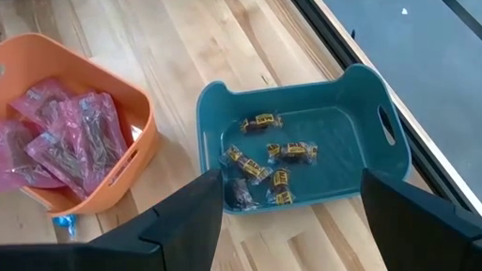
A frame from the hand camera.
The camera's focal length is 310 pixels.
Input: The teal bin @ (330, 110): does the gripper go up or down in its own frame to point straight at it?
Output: down
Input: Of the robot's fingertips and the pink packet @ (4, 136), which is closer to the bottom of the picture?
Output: the robot's fingertips
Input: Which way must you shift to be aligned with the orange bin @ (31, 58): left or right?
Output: left
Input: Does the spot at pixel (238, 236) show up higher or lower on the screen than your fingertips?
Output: lower
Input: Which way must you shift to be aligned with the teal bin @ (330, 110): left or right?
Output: right
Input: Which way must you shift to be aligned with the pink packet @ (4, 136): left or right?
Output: left
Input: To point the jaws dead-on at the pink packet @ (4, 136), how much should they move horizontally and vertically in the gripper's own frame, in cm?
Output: left by 30.6, down by 7.2
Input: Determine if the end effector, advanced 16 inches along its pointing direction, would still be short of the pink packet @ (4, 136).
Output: no
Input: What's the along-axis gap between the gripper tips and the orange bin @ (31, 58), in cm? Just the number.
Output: 26.8
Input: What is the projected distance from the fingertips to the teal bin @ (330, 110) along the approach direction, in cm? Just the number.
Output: 28.7
